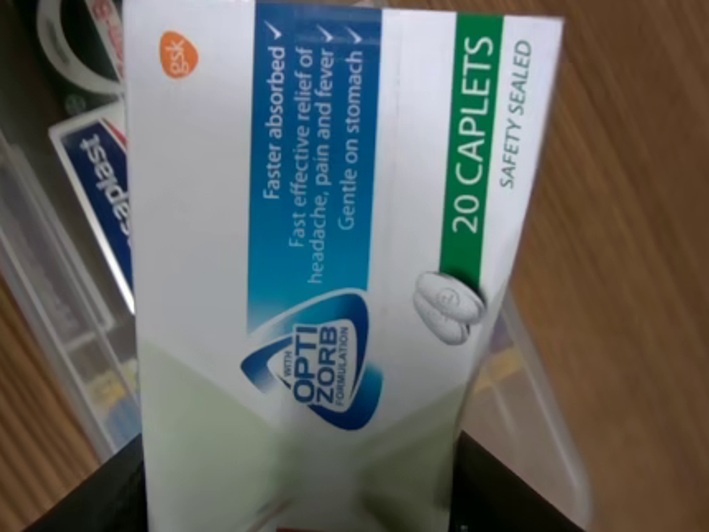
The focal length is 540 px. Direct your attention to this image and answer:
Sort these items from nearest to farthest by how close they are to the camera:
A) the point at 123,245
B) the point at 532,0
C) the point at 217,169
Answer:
the point at 217,169, the point at 123,245, the point at 532,0

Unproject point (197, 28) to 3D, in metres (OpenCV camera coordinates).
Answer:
(-0.019, -0.028, 0.061)

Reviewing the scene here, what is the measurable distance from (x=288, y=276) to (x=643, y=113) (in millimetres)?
296

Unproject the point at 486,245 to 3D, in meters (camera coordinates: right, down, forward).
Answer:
(0.016, -0.003, 0.069)

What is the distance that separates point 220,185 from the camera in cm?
6.5

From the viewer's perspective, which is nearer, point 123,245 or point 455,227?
point 455,227

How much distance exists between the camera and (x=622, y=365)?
0.305 meters

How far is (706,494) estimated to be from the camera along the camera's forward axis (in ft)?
1.059

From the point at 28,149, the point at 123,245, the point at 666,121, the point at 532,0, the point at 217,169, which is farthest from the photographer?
the point at 666,121

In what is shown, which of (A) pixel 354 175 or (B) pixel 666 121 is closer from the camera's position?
(A) pixel 354 175

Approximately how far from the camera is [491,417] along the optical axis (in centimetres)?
28.8

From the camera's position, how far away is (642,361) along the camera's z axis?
1.010ft

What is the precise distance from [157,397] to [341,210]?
0.035m

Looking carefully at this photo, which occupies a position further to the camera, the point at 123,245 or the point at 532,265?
the point at 532,265

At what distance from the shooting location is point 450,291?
69mm

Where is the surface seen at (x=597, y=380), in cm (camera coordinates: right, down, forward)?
(13.1, 6.2, 30.2)

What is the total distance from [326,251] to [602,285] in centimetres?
27.0

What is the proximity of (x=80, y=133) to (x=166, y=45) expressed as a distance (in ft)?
0.536

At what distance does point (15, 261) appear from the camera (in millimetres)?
228

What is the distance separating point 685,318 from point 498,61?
30.4 cm

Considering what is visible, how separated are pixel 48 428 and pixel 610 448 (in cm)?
29.0

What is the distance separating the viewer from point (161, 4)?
6.0cm

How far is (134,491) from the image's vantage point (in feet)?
0.227
